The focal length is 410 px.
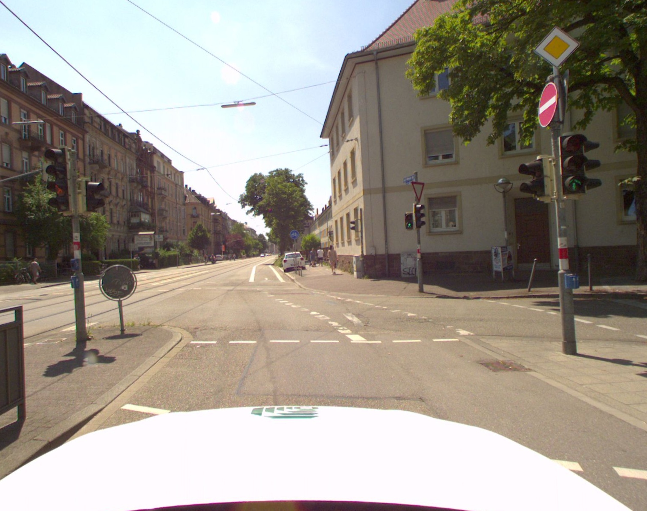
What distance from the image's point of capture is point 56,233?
2900 cm

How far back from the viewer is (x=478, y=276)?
1750 centimetres

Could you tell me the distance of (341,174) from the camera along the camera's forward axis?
26118mm

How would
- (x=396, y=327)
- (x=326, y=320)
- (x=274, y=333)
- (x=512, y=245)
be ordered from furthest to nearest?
(x=512, y=245)
(x=326, y=320)
(x=396, y=327)
(x=274, y=333)

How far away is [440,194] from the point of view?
18.8m

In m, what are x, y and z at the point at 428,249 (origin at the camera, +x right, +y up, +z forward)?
(4.58, 0.27, 19.04)

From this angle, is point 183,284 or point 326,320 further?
point 183,284

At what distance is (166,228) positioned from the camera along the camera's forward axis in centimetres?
7605

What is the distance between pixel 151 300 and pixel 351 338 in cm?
883

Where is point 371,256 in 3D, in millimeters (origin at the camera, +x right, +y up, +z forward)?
(2120, -28, 19638)

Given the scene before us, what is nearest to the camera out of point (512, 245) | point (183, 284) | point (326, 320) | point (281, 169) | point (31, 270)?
point (326, 320)

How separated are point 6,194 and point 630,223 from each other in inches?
1580

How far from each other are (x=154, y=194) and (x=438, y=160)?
61123 millimetres

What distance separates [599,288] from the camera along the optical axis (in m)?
12.8

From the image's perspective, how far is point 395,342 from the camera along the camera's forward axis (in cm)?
697

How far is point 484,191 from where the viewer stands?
18.3 meters

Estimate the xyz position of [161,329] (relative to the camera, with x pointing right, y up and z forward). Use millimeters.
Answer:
(-3210, -1430, 7839)

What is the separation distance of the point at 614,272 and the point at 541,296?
5.50m

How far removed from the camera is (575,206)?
16954 millimetres

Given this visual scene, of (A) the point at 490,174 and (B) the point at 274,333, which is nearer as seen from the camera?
(B) the point at 274,333

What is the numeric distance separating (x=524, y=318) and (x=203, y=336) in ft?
20.9

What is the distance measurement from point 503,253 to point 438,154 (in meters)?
5.61

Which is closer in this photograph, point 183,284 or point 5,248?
point 183,284
